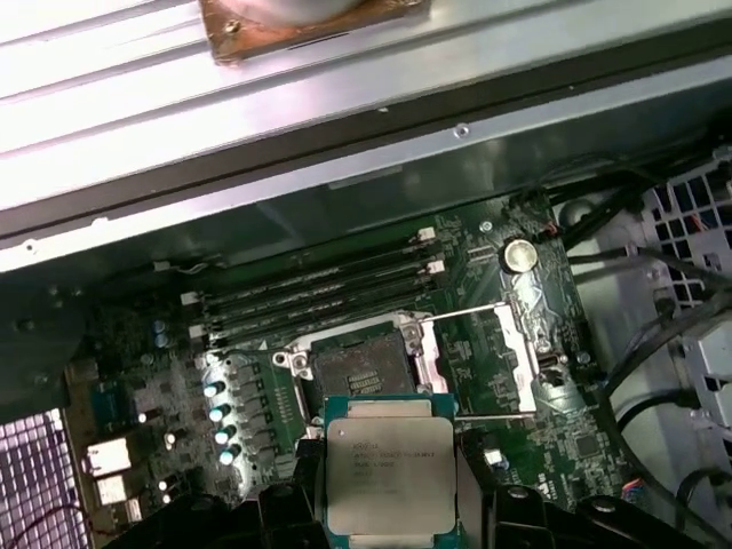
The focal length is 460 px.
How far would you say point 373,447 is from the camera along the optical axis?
0.495 ft

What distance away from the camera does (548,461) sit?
27.6 centimetres

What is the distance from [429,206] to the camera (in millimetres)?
275

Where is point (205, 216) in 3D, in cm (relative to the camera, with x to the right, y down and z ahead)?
(-4.8, -1.9, 13.8)

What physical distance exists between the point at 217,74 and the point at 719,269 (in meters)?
0.337

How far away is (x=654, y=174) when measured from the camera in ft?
0.898

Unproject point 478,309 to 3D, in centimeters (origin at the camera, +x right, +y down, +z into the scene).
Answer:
(7.2, 1.9, 28.3)

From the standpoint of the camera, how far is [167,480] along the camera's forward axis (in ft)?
0.892

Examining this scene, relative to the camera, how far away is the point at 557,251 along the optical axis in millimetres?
285

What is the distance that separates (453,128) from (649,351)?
166 millimetres

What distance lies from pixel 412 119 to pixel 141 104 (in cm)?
25.9

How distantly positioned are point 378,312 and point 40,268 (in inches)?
7.08

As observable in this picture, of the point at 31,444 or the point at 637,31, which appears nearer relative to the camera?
the point at 31,444

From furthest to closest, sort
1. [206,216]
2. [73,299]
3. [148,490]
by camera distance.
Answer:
[148,490] > [73,299] > [206,216]

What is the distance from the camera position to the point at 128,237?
139mm

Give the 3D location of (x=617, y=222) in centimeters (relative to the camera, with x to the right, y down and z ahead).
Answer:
(17.1, -3.8, 30.3)

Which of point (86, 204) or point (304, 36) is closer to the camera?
point (86, 204)

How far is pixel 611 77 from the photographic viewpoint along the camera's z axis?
0.138 m

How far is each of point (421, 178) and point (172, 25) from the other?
24.1 centimetres

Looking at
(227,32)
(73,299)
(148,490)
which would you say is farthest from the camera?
(227,32)

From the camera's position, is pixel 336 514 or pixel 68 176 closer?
pixel 336 514

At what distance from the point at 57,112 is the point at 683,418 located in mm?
471

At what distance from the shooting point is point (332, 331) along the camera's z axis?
282 millimetres
